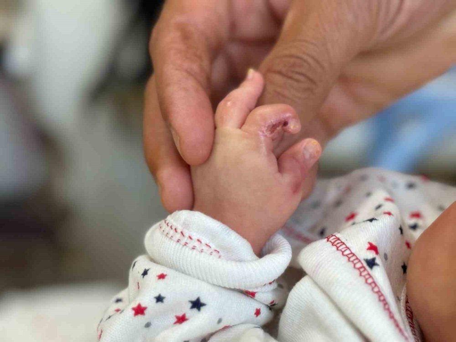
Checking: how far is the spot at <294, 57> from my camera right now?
267mm from the camera.
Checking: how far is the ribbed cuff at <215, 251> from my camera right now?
249mm from the camera.
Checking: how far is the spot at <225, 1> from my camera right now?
324mm from the camera.
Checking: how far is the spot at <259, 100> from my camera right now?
269mm from the camera.
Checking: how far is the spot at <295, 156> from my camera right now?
259mm from the camera.
